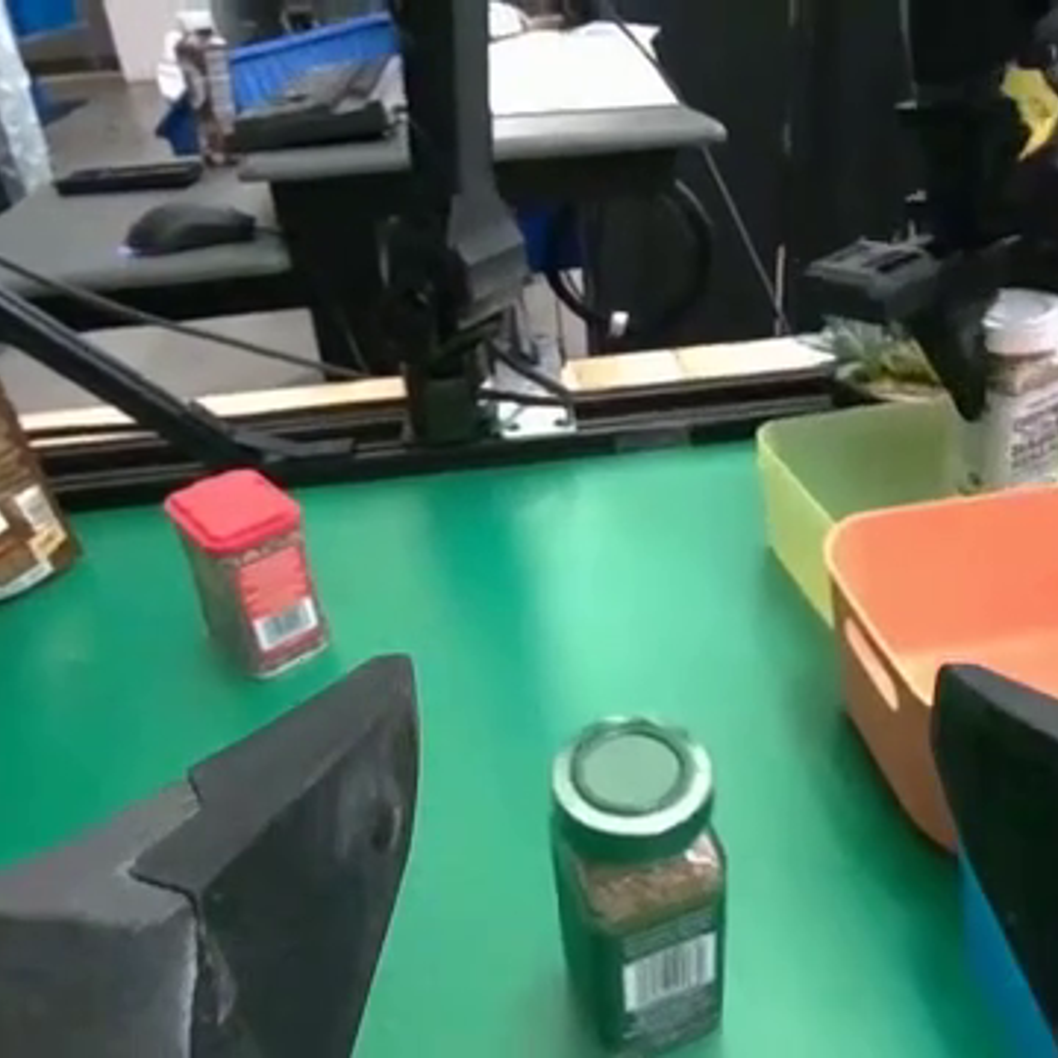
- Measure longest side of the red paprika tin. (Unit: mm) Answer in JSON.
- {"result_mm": 98}
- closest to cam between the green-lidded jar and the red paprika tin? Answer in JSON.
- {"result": "green-lidded jar"}
